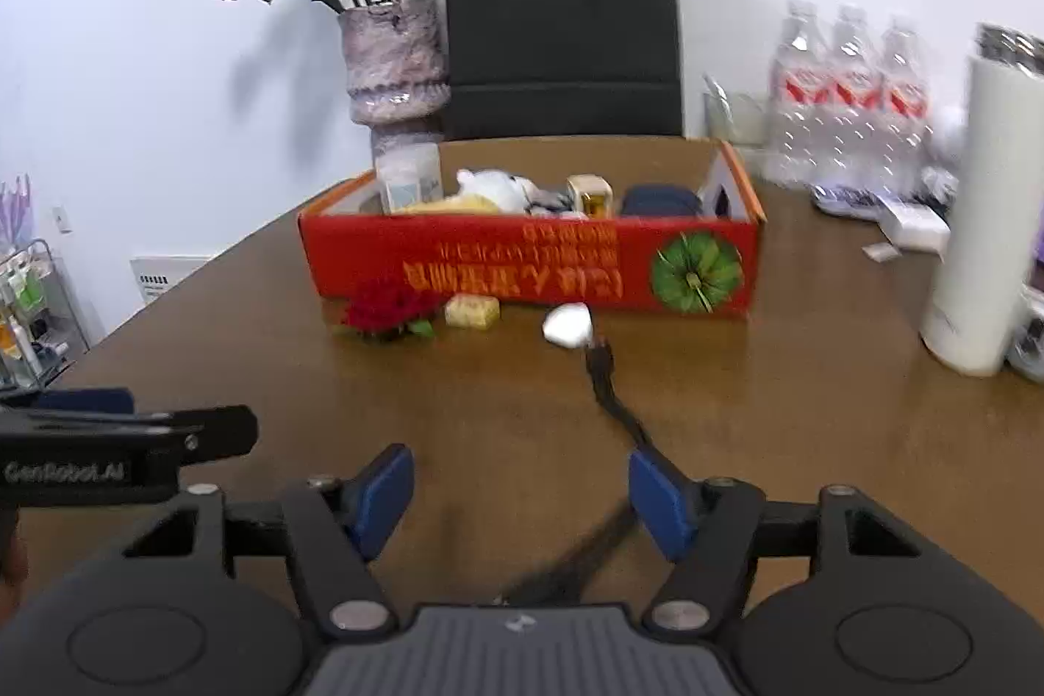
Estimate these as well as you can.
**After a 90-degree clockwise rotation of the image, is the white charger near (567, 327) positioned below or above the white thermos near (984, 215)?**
above

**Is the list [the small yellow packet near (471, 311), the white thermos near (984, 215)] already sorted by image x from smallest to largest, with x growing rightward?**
yes

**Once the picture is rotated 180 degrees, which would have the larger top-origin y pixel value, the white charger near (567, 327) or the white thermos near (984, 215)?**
the white thermos

